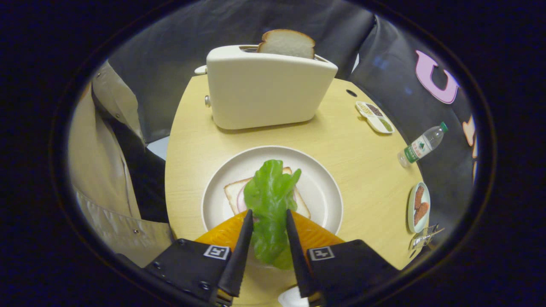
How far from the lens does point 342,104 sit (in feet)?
1.275

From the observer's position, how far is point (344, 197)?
0.765 ft

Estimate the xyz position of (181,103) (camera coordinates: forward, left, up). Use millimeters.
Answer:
(283, 255, 170)

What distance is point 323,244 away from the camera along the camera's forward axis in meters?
0.074

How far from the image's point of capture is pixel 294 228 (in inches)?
3.97

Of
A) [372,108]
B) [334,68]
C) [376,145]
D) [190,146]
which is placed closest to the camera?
[334,68]

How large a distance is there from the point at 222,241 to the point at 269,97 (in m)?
0.216

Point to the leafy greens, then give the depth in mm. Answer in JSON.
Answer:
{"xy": [269, 200], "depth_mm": 135}

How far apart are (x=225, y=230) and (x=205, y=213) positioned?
0.094m

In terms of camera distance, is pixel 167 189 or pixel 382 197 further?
pixel 382 197

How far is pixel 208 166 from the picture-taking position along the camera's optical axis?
22.0cm

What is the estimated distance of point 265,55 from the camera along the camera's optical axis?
126 millimetres

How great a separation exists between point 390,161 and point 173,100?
1118 mm

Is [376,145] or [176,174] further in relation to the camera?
[376,145]

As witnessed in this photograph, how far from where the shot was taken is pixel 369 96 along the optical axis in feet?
1.779

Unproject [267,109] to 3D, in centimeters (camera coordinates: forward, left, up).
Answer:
(22.4, 1.6, 9.7)

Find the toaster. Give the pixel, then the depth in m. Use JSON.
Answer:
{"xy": [266, 91], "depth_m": 0.186}

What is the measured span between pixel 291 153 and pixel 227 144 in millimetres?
119

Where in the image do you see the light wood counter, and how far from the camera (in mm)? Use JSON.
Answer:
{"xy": [362, 162], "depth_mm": 282}

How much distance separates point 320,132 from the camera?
302 mm

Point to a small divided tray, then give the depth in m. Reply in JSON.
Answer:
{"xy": [375, 117], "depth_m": 0.373}

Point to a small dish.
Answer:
[419,207]

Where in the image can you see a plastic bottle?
(422, 145)
